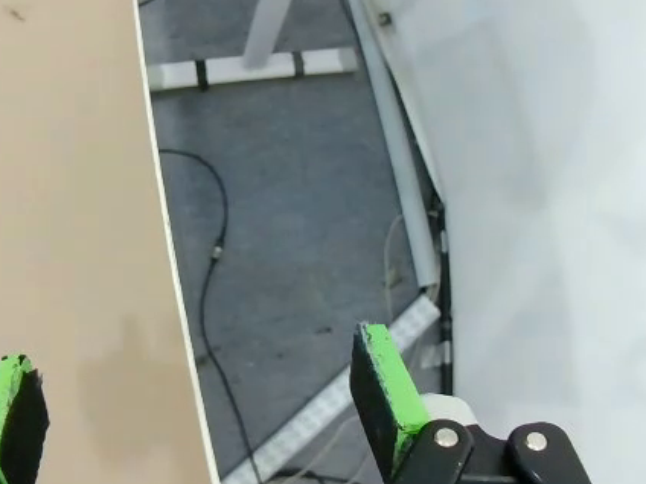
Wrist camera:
<question>What's the range from the camera to the surface at [630, 267]? No need to be exact.</question>
<answer>Roughly 682 mm.</answer>
<question>what depth is the surface at [163, 52] at
No need to be exact.</question>
<answer>Roughly 1200 mm.</answer>
<question>How far is the white wall located at [604, 152] from me, looking through this camera? No need to be exact.</question>
<answer>Roughly 690 mm.</answer>
<question>Judging from the image, how far is the surface at [630, 267] from the white wall located at [604, 152]? No need to be exact.</question>
<answer>Roughly 158 mm.</answer>
<question>Which is the more faraway one, the surface at [492, 131] or the surface at [454, 370]?</question>
<answer>The surface at [454, 370].</answer>
<question>Can you tell if the surface at [293, 37] is closer to the camera than the surface at [512, 157]?</question>
<answer>Nope.</answer>
<question>What depth does the camera see the surface at [247, 483] at? No need to be exact.</question>
<answer>Roughly 1123 mm.</answer>
